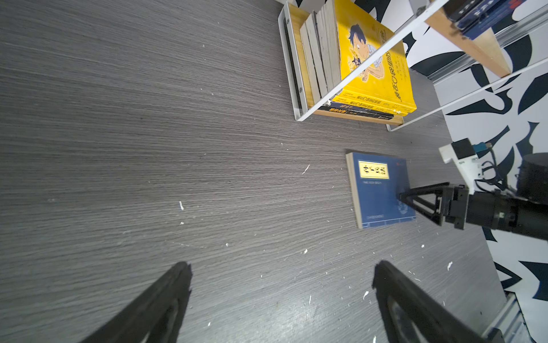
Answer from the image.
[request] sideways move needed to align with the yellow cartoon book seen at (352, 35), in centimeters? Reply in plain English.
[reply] Just about 11.8 cm right.
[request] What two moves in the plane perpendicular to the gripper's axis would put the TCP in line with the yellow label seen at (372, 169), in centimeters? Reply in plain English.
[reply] Go 18.8 cm right and 9.6 cm down.
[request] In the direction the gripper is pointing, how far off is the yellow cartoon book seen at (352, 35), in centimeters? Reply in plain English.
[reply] The yellow cartoon book seen at (352, 35): 29.4 cm.
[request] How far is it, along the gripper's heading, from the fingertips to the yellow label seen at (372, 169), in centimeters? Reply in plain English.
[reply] About 27.9 cm.
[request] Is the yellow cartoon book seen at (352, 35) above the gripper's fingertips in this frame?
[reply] Yes.
